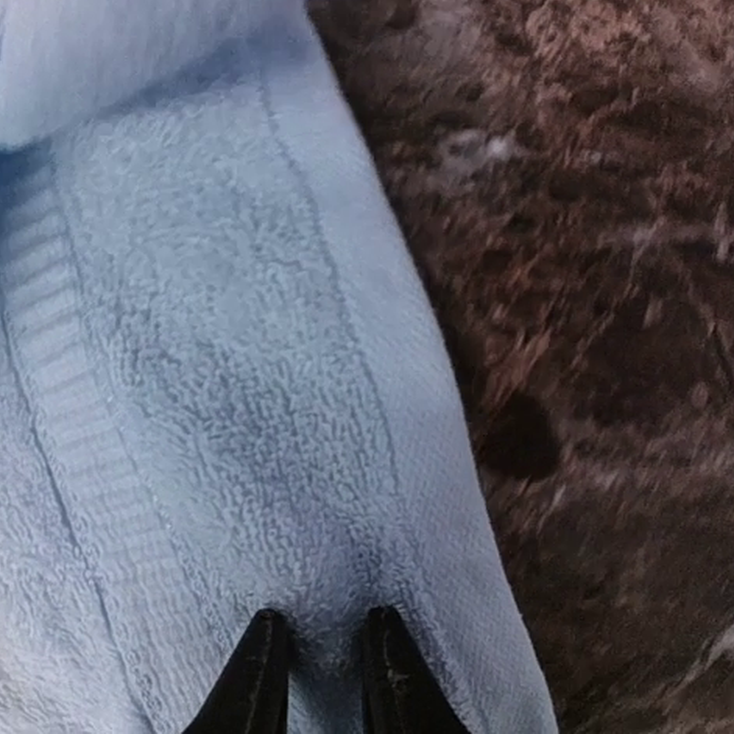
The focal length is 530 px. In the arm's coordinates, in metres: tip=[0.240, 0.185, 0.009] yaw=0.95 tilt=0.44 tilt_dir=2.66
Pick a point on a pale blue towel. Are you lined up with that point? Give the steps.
Pale blue towel: pixel (189, 423)
Where the gripper would land: (324, 632)
Error right in the image ≈ -0.023 m
Error up in the image ≈ 0.041 m
Image right, in the arm's axes = (cos(yaw), sin(yaw)) = (cos(0.95), sin(0.95)) = (0.582, 0.813)
Image up, in the arm's axes = (-sin(yaw), cos(yaw)) = (-0.813, 0.582)
Move = error right × image right + error up × image up = -0.023 × (0.582, 0.813) + 0.041 × (-0.813, 0.582) = (-0.047, 0.005) m
Target = tip + move = (0.240, 0.185) + (-0.047, 0.005) = (0.193, 0.190) m
Distance to move = √((-0.047)² + 0.005²) = 0.047 m
Lined up (within 0.02 m)? 0.047 ≥ 0.02, so no
